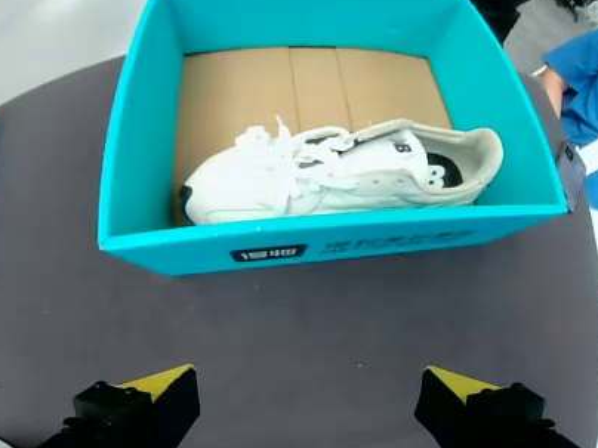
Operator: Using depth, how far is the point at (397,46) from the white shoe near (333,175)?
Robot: Taking depth into account, the point at (397,46) and the white shoe near (333,175) are 30.0 centimeters apart.
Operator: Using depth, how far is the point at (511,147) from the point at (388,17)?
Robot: Taking depth into account, the point at (511,147) and the point at (388,17) are 22.5 centimeters apart.
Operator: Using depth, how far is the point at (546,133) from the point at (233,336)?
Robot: Taking depth into account, the point at (546,133) and the point at (233,336) are 59.7 centimeters apart.
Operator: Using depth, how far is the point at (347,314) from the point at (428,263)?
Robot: Taking depth into account, the point at (347,314) and the point at (428,263) are 10.9 centimeters apart.
